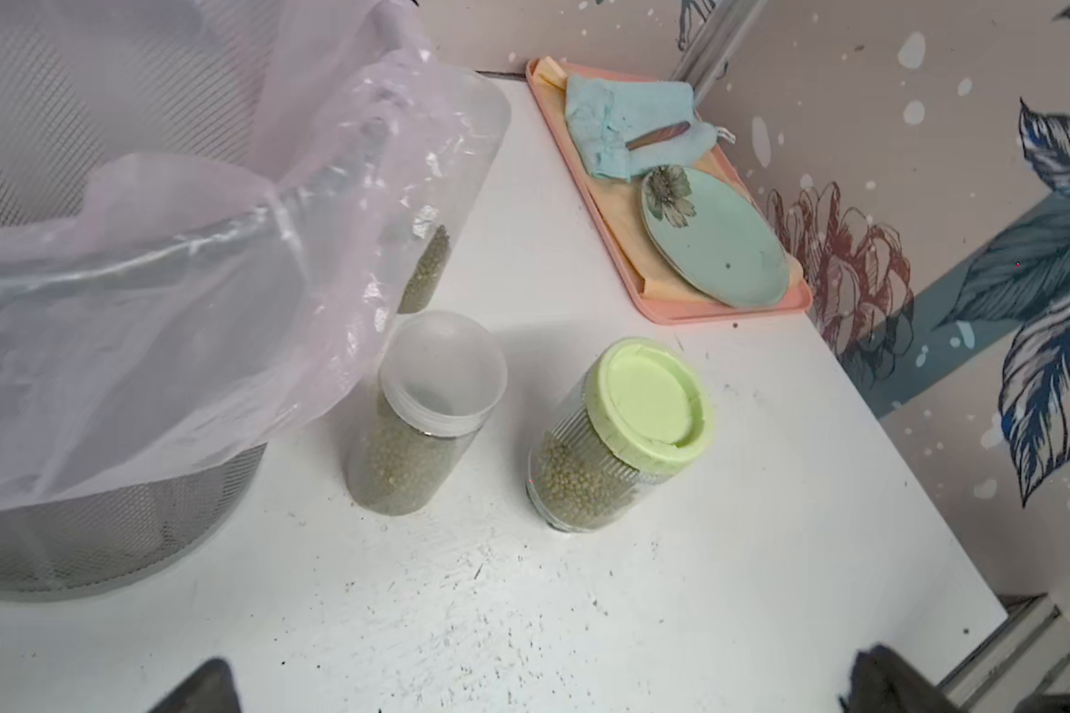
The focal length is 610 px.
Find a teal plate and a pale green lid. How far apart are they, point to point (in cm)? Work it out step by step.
Teal plate: pixel (707, 226), depth ≈ 72.0 cm
Pale green lid: pixel (646, 401), depth ≈ 36.5 cm
Difference in the image plane ≈ 20.7 cm
Depth difference = 72.0 - 36.5 = 35.5 cm
Distance = sqrt(difference in the image plane^2 + depth difference^2) = sqrt(20.7^2 + 35.5^2) = 41.1 cm
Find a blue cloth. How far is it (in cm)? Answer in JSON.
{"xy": [616, 113], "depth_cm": 76.5}
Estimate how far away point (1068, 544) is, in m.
0.612
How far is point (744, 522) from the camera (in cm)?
52.0
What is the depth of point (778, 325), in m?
0.696
